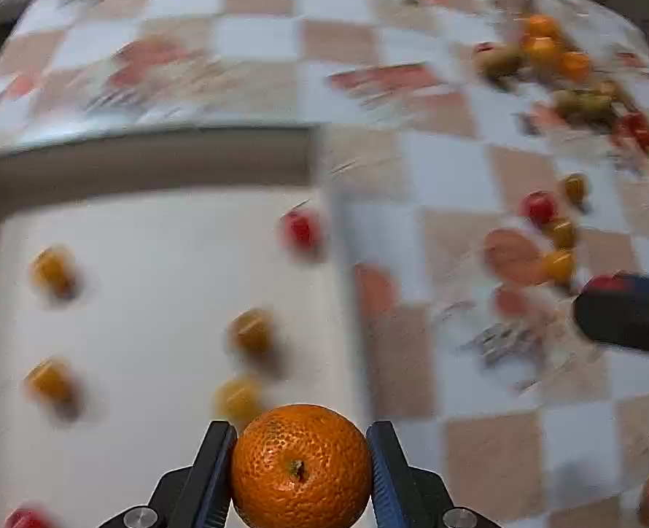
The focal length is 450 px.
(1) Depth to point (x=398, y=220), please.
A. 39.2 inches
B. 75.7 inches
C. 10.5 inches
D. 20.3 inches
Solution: C
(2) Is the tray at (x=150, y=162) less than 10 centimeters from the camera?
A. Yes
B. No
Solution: B
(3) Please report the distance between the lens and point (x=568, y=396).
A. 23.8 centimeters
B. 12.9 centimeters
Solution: A
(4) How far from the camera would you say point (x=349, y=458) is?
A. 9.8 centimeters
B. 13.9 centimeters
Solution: A
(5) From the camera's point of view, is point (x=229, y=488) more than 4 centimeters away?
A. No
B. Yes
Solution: B
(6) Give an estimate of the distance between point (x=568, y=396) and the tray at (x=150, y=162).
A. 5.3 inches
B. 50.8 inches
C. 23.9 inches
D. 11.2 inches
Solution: D
